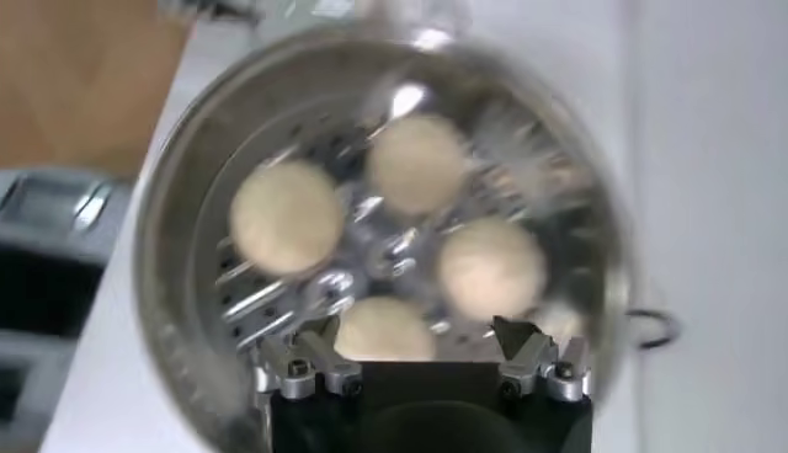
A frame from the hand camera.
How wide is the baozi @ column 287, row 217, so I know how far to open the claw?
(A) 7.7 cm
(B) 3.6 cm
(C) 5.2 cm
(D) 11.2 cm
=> (A) 7.7 cm
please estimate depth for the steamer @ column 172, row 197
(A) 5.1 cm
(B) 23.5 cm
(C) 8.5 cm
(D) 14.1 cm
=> (B) 23.5 cm
